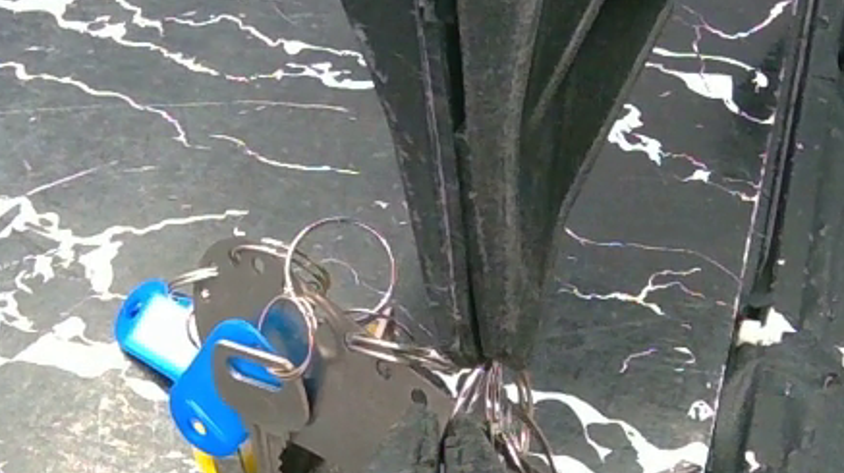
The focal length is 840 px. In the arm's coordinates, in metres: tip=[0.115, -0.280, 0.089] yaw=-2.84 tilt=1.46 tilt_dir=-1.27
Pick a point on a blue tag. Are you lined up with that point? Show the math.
Blue tag: pixel (211, 425)
Spot straight below the gripper: (440, 427)
Error right in the image ≈ -0.054 m
Error up in the image ≈ 0.022 m
Image right, in the arm's axes = (cos(yaw), sin(yaw)) = (cos(-2.84), sin(-2.84)) = (-0.955, -0.297)
Image up, in the arm's axes = (-sin(yaw), cos(yaw)) = (0.297, -0.955)
Move = error right × image right + error up × image up = -0.054 × (-0.955, -0.297) + 0.022 × (0.297, -0.955) = (0.058, -0.005) m
Target = tip + move = (0.115, -0.280) + (0.058, -0.005) = (0.173, -0.285) m
Distance to move = √(0.058² + (-0.005)²) = 0.058 m
Lined up (within 0.02 m)? 0.058 ≥ 0.02, so no
